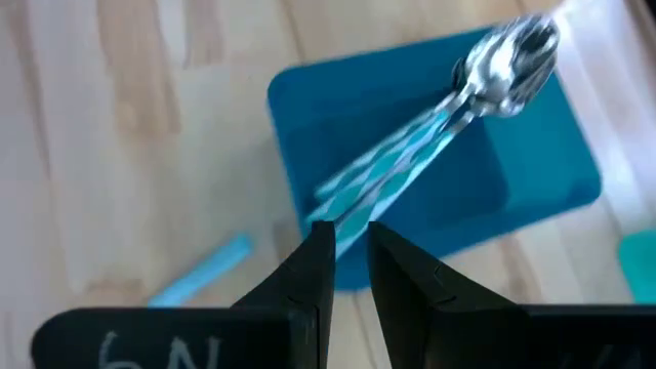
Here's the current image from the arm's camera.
Distance from the claw tips to the blue tray at 514,173 is estimated at 202 mm.
